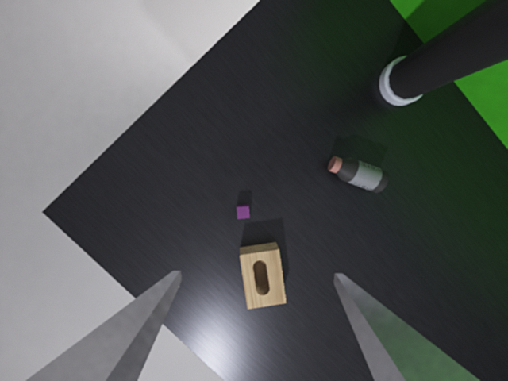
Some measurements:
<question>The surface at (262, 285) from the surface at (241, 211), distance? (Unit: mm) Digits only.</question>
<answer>169</answer>
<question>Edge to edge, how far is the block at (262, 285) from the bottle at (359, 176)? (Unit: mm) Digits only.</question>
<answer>182</answer>
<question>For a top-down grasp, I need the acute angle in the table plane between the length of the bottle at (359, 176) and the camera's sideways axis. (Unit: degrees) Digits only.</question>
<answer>20</answer>
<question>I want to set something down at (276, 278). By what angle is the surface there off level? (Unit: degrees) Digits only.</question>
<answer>0</answer>
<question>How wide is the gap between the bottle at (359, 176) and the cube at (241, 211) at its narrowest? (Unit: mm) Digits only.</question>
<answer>173</answer>
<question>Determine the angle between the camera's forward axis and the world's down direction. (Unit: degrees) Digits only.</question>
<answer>5</answer>
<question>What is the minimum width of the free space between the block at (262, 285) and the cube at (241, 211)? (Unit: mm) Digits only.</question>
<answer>64</answer>
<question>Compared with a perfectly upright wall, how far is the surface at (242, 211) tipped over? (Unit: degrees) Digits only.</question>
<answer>90</answer>
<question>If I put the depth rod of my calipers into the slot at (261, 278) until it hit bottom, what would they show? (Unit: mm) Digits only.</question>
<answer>42</answer>
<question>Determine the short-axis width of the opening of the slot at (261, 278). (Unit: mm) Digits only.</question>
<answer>27</answer>
